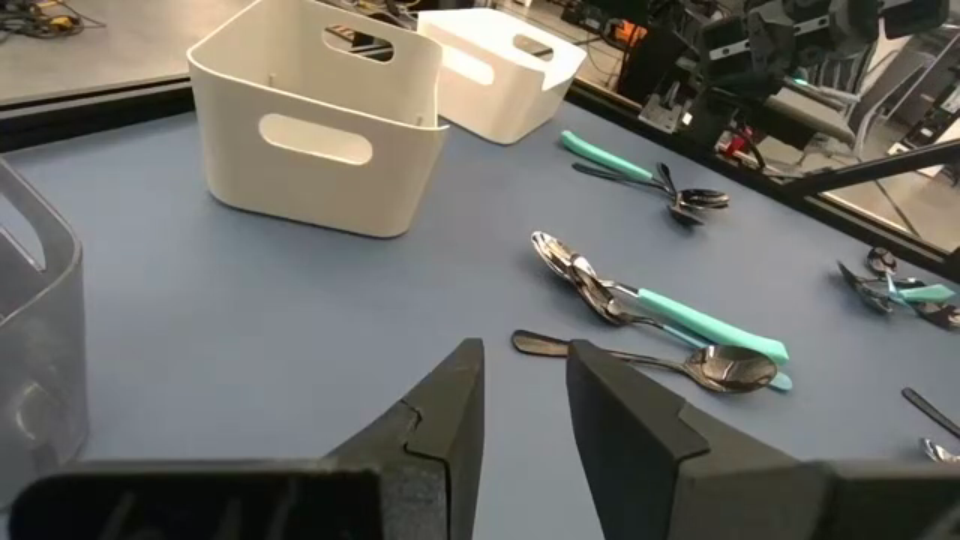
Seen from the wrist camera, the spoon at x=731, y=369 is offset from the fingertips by 145 millimeters to the right.
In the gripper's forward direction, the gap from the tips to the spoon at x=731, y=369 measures 171 millimeters.
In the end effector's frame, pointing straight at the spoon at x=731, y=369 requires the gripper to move down.
